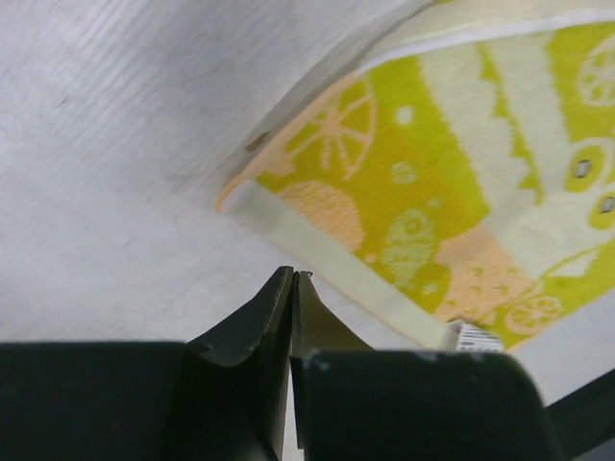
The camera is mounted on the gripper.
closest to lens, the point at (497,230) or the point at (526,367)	the point at (497,230)
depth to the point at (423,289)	21.6 cm
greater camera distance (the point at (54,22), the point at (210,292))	the point at (210,292)
